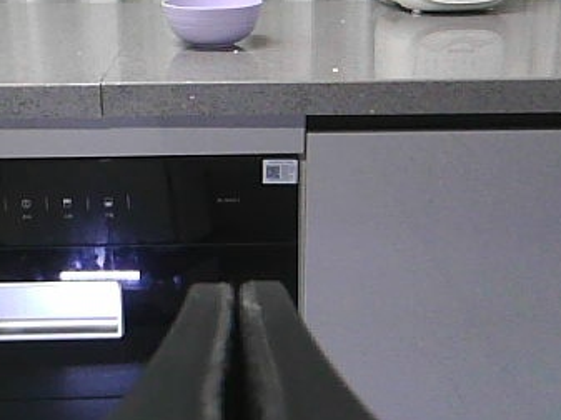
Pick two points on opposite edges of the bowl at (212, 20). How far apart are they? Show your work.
Real span ≈ 11.6 cm
Endpoints: (167, 20), (255, 20)
Span in the image = 255 - 167 = 88 px
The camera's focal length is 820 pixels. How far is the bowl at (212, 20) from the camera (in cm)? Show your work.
Distance = focal length * real span / span in the image = 820 * 11.6 / 88 = 108.1 cm
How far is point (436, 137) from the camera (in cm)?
92.5
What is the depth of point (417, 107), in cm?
90.8
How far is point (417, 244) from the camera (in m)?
0.97
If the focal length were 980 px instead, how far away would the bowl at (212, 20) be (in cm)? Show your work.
Distance = focal length * real span / span in the image = 980 * 11.6 / 88 = 129.2 cm
